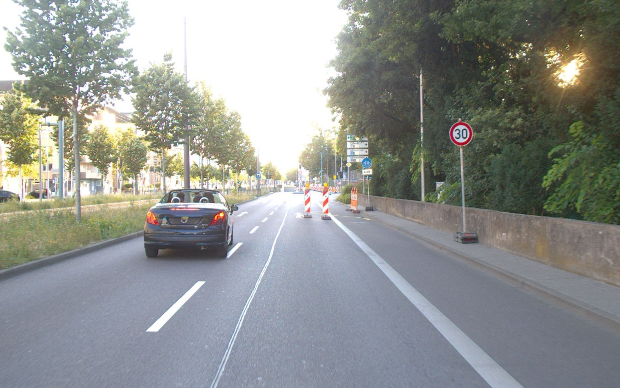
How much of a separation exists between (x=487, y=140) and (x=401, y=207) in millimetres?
9584

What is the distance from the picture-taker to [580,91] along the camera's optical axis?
1053 centimetres

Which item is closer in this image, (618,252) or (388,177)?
(618,252)

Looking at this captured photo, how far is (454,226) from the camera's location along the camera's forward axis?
16.7 m

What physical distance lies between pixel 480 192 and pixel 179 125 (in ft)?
45.1

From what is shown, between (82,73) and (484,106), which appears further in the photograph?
(484,106)

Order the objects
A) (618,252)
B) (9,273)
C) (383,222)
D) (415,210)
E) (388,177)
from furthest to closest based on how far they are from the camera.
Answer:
(388,177) → (383,222) → (415,210) → (9,273) → (618,252)

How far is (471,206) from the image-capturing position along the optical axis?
17.5 metres

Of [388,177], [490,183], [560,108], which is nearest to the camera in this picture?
[560,108]

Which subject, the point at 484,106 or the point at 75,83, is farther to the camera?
the point at 484,106

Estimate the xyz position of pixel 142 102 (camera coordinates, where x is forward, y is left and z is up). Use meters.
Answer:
(24.95, 7.33, 3.83)

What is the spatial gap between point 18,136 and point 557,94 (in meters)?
31.9

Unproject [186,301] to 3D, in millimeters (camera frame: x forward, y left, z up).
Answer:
(7455, 1611, -1335)

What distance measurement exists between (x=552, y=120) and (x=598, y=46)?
82.4 inches

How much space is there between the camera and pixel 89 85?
15.4 meters

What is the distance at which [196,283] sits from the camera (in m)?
8.82

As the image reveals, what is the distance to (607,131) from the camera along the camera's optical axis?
9.88m

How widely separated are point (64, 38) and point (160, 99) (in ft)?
33.8

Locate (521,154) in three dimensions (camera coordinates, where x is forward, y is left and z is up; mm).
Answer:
(14014, -5190, 913)

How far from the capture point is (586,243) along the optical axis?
355 inches

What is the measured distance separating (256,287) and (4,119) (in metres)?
31.4

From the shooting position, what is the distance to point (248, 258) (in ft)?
38.9

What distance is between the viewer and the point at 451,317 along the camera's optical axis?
22.2ft
